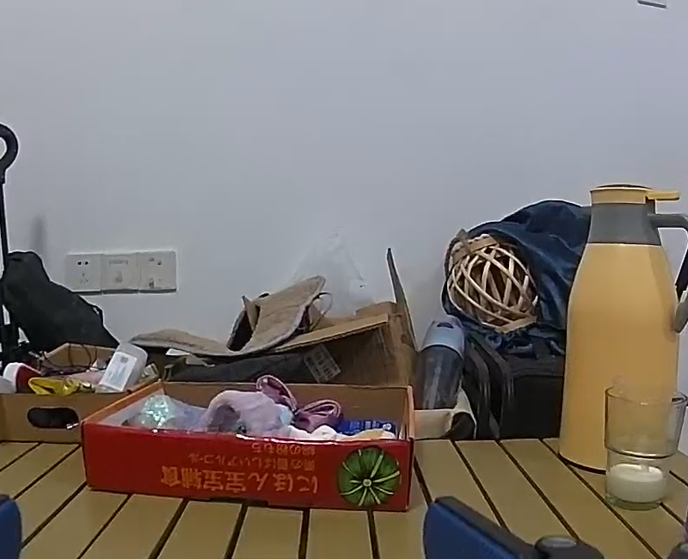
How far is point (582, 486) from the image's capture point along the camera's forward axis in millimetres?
606

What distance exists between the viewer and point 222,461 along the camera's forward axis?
0.567m

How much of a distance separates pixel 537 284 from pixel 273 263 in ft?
1.779

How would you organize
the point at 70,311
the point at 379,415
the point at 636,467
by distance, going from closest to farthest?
the point at 636,467 < the point at 379,415 < the point at 70,311

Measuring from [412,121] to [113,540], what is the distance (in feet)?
3.564

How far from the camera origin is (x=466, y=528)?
0.115 metres

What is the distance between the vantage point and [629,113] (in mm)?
1354

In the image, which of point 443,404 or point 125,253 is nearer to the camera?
point 443,404

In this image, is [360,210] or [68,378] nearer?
[68,378]

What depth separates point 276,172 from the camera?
1.340 metres

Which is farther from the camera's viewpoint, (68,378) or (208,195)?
(208,195)

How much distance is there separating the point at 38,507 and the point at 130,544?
0.138 metres

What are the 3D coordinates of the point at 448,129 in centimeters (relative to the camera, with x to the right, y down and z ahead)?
(23.1, -32.3, 134.6)

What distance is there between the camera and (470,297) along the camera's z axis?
1.208m

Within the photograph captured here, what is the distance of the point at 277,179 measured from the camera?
1.341m

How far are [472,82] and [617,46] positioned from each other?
39.2 centimetres

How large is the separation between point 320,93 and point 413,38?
24.5 centimetres

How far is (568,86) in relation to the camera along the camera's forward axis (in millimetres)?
1350

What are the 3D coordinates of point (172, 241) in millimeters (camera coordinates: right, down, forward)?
(-365, -85, 1340)

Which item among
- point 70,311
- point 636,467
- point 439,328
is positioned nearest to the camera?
point 636,467

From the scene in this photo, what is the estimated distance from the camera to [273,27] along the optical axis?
1.332 m

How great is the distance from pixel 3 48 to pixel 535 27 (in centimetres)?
123.7

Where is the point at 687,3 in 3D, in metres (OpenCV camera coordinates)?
(0.897, -0.708, 1.350)
